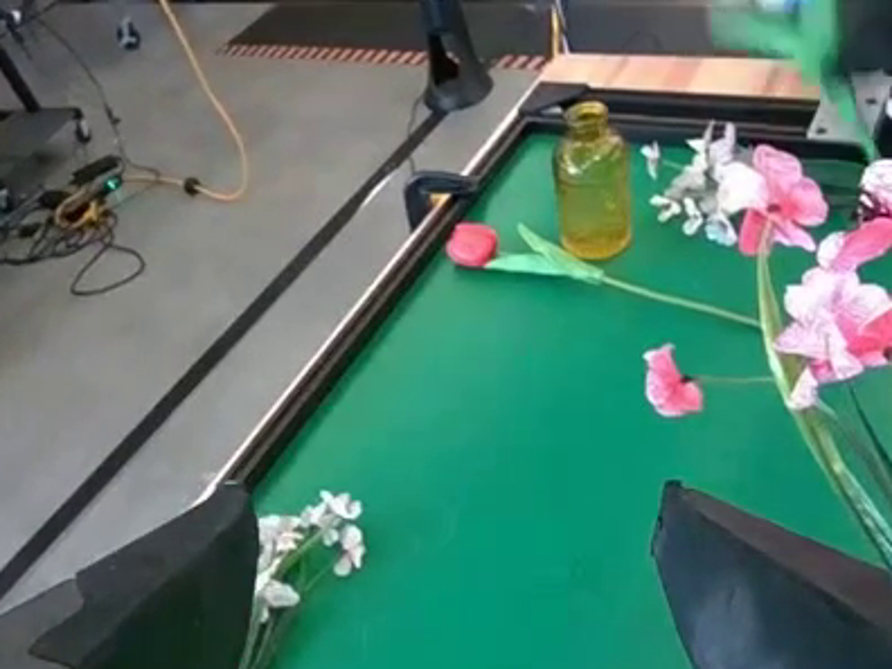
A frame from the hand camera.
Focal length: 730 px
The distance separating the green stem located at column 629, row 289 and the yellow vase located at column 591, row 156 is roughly 11.5 cm.
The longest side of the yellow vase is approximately 13.1 cm.
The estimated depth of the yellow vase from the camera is 59.5 cm.
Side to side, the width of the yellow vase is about 6.0 cm.
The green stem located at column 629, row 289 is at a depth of 61.7 cm.
